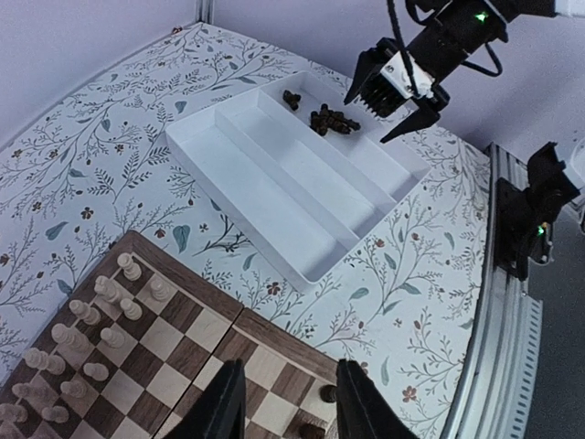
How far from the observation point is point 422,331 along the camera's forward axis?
314 millimetres

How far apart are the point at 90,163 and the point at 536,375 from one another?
0.671 metres

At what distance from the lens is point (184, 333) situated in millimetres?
248

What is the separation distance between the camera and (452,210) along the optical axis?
0.422 meters

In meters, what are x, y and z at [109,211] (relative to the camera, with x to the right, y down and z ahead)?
(-0.211, -0.004, 0.323)

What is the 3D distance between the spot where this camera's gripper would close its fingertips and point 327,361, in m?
0.186

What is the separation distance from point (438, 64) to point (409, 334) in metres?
0.293

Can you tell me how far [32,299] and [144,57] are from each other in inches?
18.42

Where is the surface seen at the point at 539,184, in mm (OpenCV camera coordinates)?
(344, -43, 334)

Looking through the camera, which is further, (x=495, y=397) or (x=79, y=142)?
(x=79, y=142)

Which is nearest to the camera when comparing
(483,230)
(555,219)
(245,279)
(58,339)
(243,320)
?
(58,339)

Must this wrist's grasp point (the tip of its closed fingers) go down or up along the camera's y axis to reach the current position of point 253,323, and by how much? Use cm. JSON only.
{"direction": "down", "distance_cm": 4.4}

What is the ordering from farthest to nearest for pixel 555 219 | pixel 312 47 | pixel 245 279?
pixel 312 47 → pixel 555 219 → pixel 245 279

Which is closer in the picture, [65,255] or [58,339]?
[58,339]

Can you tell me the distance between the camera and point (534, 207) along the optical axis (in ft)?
1.179

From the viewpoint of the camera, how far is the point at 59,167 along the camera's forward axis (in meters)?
0.340

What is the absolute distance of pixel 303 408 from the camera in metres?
0.232

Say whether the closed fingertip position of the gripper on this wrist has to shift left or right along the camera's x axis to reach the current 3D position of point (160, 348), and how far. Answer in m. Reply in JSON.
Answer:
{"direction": "left", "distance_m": 0.112}

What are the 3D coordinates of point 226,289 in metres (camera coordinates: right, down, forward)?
(-0.064, 0.074, 0.304)

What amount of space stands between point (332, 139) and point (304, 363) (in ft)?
1.035

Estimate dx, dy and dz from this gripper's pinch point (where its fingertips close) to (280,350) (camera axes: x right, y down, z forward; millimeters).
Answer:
(-9, 67, 163)

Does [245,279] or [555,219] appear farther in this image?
[555,219]

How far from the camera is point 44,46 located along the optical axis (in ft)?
1.110

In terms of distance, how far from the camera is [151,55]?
50.7cm

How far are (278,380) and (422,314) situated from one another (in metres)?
0.185

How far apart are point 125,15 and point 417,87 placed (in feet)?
1.781

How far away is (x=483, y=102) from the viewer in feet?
1.681
